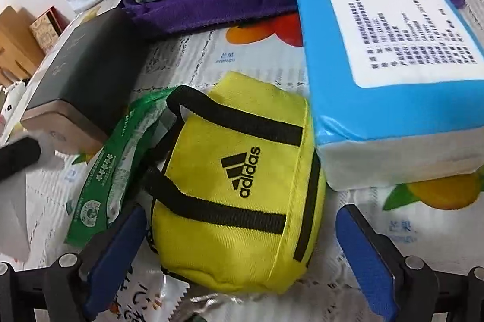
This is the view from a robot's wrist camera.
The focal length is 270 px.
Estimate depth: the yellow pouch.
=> 12.0 centimeters
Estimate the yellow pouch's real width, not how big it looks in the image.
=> 7.5 centimeters
